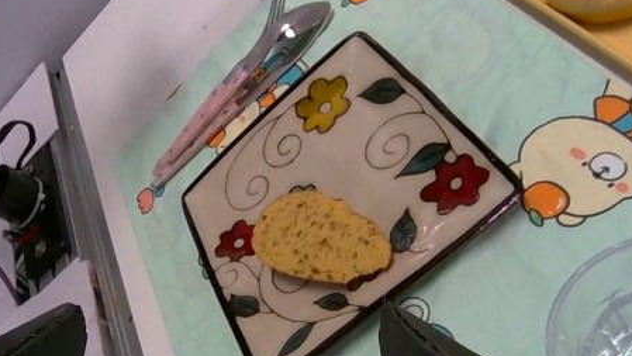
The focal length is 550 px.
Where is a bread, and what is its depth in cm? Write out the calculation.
Position in the image: (323, 238)
Edges: (310, 280), (337, 199)
Size in pixels = sqrt((337 - 310)^2 + (280 - 199)^2) = 85 px
True size ≈ 5.9 cm
Depth = focal length * true size / size in pixels = 550 * 5.9 / 85 = 38.2 cm
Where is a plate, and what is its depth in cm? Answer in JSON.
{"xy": [424, 151], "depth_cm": 36.9}
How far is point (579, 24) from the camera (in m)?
0.34
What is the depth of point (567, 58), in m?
0.34
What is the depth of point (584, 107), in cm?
32.5
